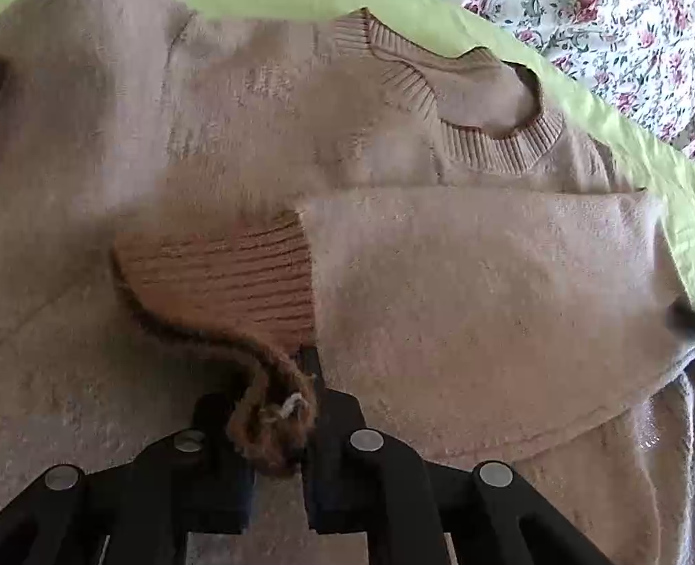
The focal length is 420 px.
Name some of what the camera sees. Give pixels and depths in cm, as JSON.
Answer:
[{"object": "beige sweater", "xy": [61, 283], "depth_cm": 10.1}]

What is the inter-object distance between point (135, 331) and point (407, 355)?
9.0 centimetres

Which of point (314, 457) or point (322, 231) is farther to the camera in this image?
point (322, 231)

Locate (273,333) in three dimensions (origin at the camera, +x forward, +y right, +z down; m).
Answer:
(0.118, -0.021, 0.015)

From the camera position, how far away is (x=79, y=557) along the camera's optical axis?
1.92 inches

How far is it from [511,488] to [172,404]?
3.30 inches

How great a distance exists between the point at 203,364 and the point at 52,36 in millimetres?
114

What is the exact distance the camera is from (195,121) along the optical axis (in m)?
0.15

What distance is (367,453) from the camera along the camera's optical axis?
78mm

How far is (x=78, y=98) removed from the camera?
0.10 meters

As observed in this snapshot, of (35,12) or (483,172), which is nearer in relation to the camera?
(35,12)

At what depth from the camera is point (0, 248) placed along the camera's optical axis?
9.2 centimetres

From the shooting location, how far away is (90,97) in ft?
0.33

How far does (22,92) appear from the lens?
0.10 meters

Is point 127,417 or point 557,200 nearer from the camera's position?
point 127,417

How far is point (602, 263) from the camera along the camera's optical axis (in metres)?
0.24

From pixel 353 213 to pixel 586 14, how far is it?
411mm

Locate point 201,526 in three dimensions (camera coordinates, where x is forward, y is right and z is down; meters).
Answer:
(0.065, -0.024, 0.045)
